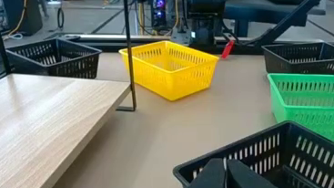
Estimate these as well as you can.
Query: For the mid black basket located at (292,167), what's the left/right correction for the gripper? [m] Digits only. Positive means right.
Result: 0.10
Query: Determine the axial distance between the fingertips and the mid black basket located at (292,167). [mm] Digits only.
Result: 216
